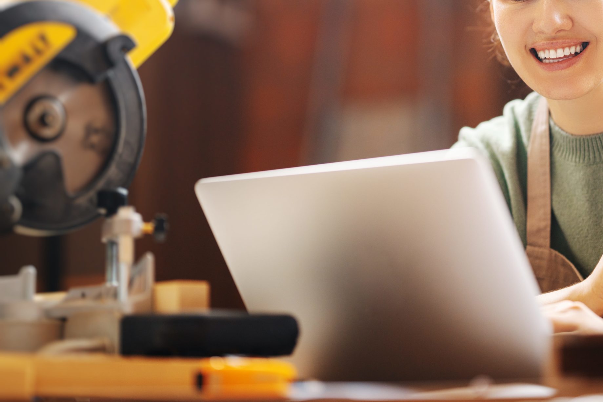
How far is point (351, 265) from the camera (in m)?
1.72
